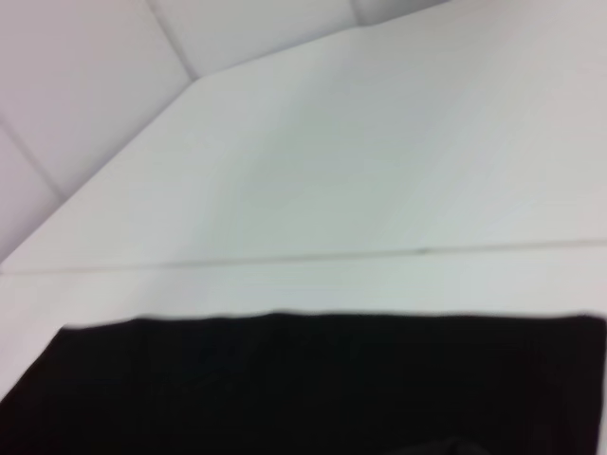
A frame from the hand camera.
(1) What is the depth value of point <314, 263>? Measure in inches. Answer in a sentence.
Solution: The estimated depth of point <314, 263> from the camera is 20.1 inches.
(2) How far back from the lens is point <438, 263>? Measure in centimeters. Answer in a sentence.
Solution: Seen from the camera, point <438, 263> lies at a depth of 43.7 centimeters.
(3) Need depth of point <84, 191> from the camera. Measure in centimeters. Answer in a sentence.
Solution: The camera is separated from point <84, 191> by 97.5 centimeters.
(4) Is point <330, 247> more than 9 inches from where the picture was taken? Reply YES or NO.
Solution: YES
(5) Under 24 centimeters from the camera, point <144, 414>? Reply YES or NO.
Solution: NO
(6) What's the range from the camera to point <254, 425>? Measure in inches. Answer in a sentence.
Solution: From the viewpoint of this photo, point <254, 425> is 15.5 inches away.
